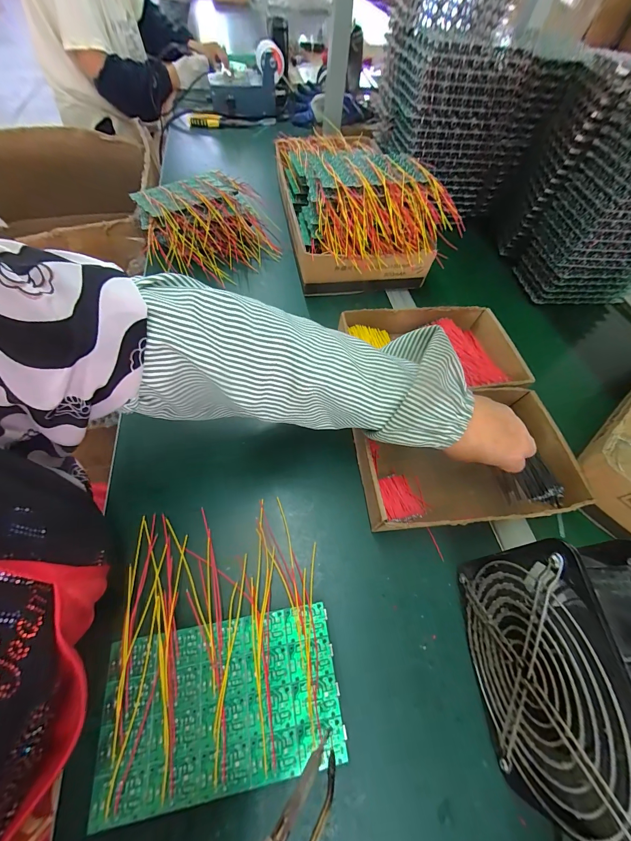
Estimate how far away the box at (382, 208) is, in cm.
55.6
